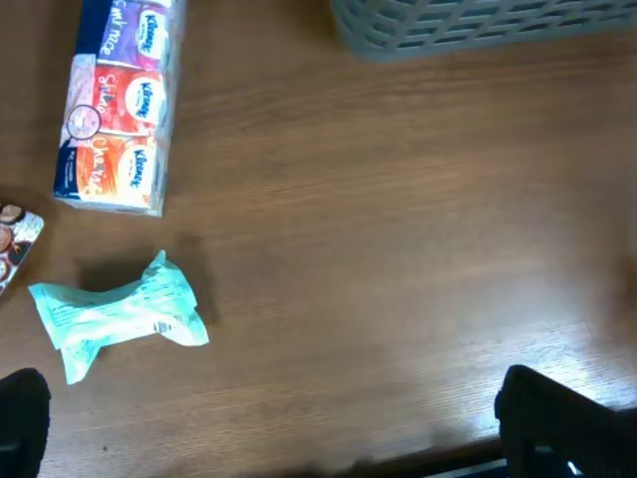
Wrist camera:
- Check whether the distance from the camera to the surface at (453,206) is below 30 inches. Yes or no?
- Yes
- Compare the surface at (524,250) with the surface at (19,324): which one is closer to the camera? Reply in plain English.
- The surface at (19,324) is closer to the camera.
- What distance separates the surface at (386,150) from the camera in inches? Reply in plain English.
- 15.7 inches or so.
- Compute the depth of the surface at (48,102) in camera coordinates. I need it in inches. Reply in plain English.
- 14.2 inches.
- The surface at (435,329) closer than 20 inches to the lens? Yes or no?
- Yes
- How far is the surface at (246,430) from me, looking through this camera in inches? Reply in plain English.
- It's roughly 14.2 inches from the lens.
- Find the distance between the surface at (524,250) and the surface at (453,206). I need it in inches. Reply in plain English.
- approx 3.1 inches
